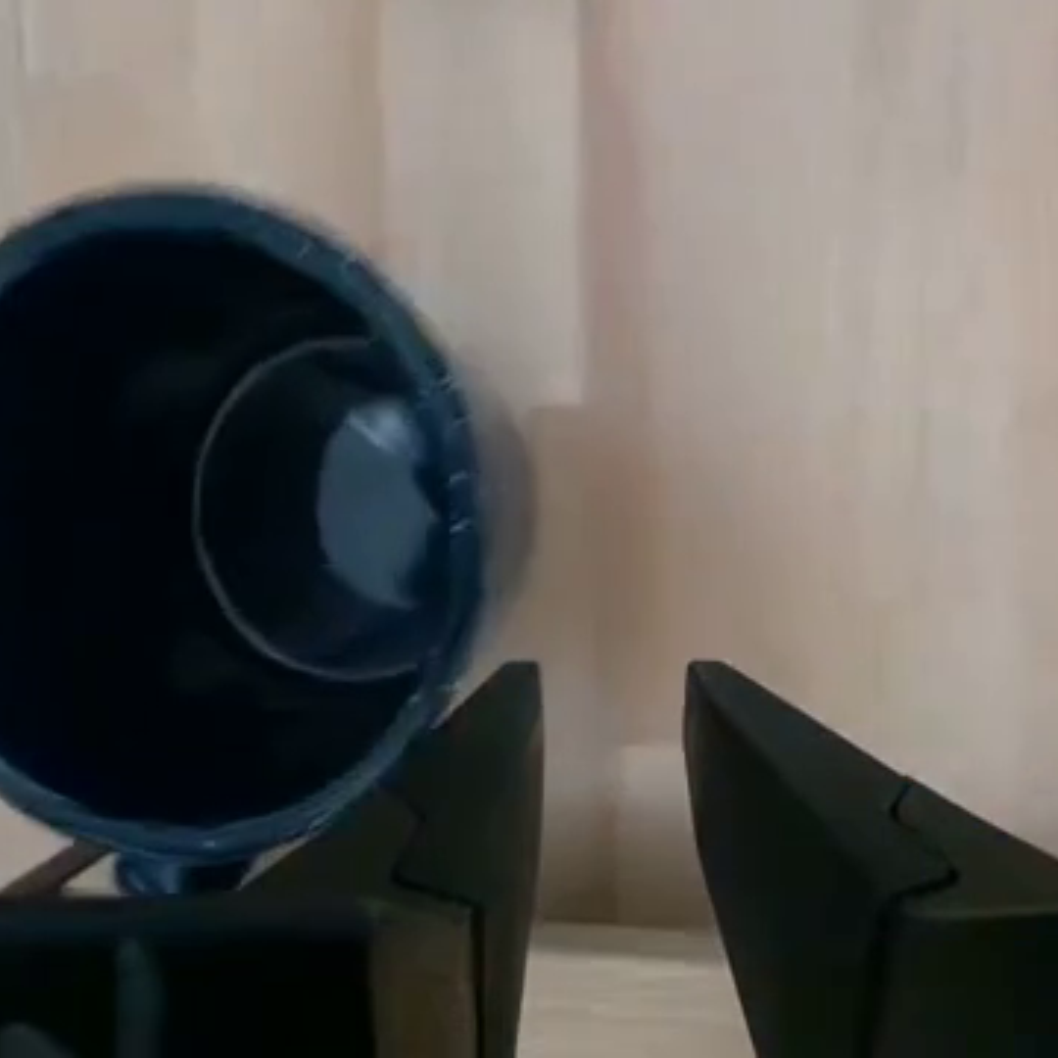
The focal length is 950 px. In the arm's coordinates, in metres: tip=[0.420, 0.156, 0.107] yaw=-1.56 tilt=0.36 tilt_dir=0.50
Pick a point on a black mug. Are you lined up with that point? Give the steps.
Black mug: pixel (177, 592)
Going straight down, the gripper lands at: (671, 599)
Error right in the image ≈ -0.108 m
Error up in the image ≈ 0.001 m
Image right, in the arm's axes = (cos(yaw), sin(yaw)) = (cos(-1.56), sin(-1.56)) = (0.011, -1.000)
Image up, in the arm's axes = (-sin(yaw), cos(yaw)) = (1.000, 0.011)
Move = error right * image right + error up * image up = -0.108 * (0.011, -1.000) + 0.001 * (1.000, 0.011) = (0.000, 0.108) m
Target = tip + move = (0.420, 0.156) + (0.000, 0.108) = (0.420, 0.264) m
Distance to move = sqrt(0.000^2 + 0.108^2) = 0.108 m
Lined up (within 0.02 m)? 0.108 >= 0.02, so no
